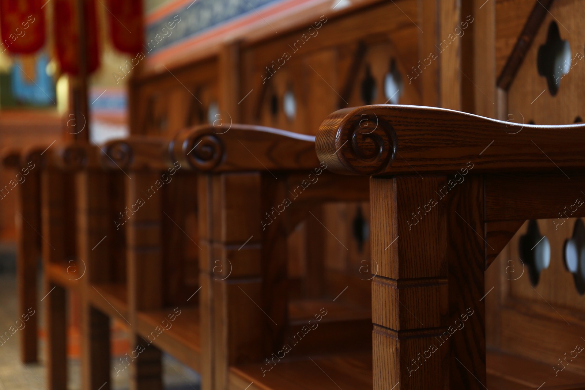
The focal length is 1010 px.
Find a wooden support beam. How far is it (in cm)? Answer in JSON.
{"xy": [29, 257], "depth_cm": 312.3}
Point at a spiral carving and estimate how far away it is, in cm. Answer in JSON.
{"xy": [368, 144], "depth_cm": 118.3}
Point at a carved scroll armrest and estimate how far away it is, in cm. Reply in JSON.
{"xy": [243, 149], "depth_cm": 157.7}
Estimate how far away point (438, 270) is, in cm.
124.6
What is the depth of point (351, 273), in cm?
228.9
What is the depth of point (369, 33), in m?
2.12
